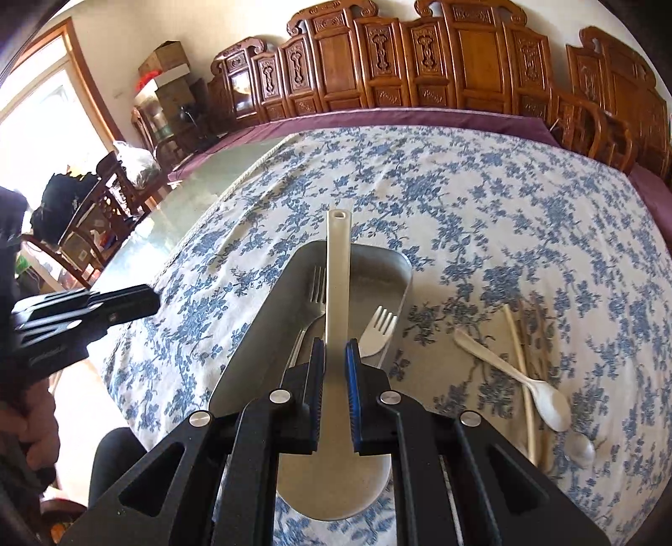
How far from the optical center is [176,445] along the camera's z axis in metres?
0.053

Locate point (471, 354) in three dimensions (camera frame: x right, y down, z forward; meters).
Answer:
(0.126, 0.065, 0.208)

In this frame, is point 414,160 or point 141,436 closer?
point 141,436

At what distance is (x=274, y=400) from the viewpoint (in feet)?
0.251

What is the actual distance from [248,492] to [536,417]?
23.5 cm

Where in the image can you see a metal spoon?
(582, 450)

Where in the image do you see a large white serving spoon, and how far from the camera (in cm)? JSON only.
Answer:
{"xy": [338, 269], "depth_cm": 12.7}

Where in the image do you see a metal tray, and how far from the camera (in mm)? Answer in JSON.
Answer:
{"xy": [405, 269], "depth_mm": 231}

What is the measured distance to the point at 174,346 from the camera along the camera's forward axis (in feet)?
0.966

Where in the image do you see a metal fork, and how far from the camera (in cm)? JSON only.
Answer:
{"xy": [317, 290], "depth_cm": 28.5}

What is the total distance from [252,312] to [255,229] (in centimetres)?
17.0

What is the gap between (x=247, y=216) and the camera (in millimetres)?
431

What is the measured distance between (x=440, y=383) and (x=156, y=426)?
0.331 m

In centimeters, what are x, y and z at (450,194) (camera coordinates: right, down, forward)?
(17.6, -13.5, 34.7)

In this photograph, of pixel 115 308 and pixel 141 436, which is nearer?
pixel 115 308

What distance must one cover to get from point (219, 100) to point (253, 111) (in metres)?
0.352

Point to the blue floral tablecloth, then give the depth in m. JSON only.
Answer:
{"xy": [504, 202], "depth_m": 0.311}

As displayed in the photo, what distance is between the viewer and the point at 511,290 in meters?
0.232

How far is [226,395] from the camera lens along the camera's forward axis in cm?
19.8

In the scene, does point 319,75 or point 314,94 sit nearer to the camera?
point 319,75

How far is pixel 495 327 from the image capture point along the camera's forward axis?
0.215 metres

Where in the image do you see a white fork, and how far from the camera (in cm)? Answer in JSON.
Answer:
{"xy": [380, 328], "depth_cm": 24.9}

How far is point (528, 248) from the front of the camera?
0.834 ft
